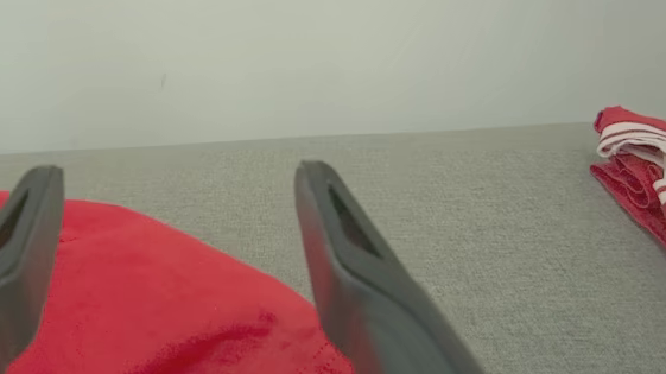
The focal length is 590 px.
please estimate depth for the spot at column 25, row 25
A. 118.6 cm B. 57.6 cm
B. 57.6 cm

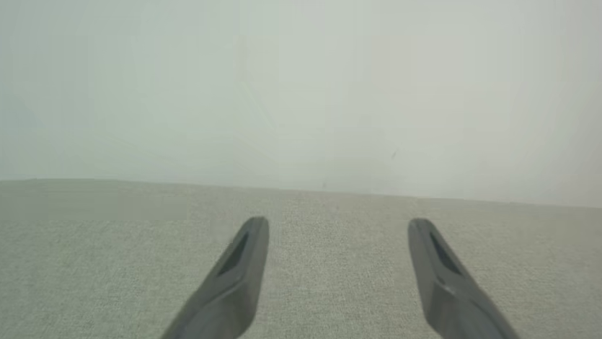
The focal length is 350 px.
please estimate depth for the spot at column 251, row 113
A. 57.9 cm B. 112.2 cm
A. 57.9 cm

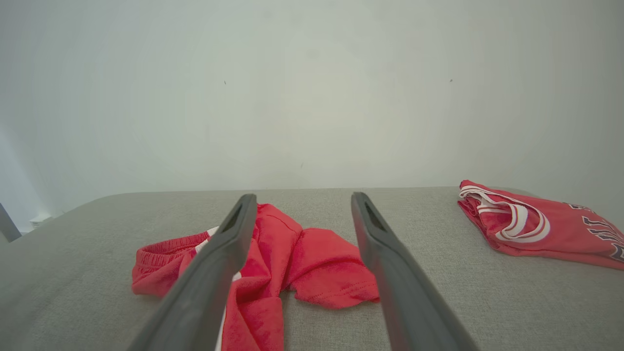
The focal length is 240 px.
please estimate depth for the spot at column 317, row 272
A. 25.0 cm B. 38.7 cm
A. 25.0 cm

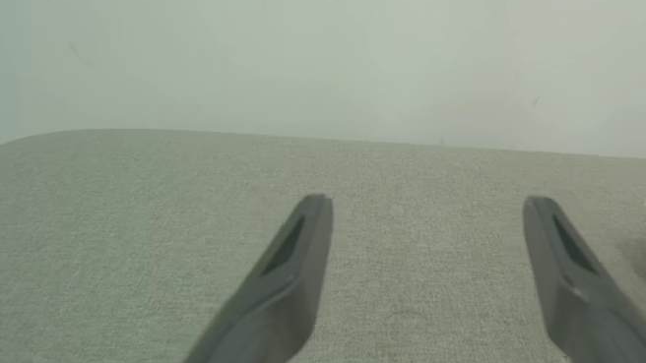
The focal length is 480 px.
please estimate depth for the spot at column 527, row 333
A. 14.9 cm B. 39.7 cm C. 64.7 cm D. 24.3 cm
D. 24.3 cm

